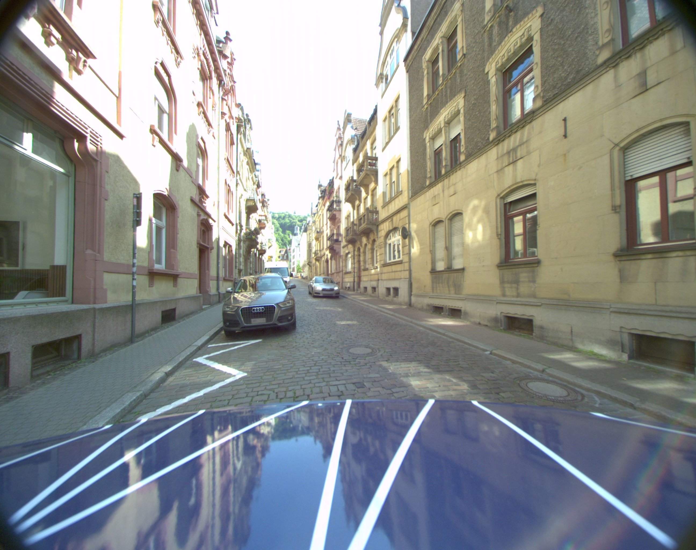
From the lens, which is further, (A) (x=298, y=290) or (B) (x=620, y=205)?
(A) (x=298, y=290)

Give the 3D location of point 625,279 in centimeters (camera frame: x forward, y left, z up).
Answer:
(411, -464, -3)

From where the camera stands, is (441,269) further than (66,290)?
Yes

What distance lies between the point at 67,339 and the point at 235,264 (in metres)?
13.8

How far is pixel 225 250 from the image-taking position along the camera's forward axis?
15.1 m

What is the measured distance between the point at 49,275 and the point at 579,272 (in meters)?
9.70

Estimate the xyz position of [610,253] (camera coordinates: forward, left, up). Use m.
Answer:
(4.28, -4.57, 0.43)

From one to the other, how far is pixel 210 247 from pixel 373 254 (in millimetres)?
9776

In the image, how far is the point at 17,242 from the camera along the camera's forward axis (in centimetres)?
507

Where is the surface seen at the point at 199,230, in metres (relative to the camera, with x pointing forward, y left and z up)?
(9.71, 5.94, 1.89)

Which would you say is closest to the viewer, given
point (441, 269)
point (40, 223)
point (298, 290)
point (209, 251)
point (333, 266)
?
point (40, 223)

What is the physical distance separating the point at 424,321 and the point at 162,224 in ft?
29.2

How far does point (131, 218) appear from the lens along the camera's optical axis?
512cm

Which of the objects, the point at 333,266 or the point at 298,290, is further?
the point at 333,266

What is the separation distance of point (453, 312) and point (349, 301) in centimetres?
763

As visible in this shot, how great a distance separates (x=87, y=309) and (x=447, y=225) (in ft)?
31.4

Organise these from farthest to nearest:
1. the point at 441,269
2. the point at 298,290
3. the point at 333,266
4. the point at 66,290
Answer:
the point at 333,266
the point at 298,290
the point at 441,269
the point at 66,290

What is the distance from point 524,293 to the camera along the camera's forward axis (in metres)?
5.87

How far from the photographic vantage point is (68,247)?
4.28m

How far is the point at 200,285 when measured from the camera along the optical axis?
10.9 meters

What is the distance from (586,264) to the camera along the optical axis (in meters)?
4.65

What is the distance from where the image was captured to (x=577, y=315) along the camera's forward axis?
4.75m

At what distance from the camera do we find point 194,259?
9490mm
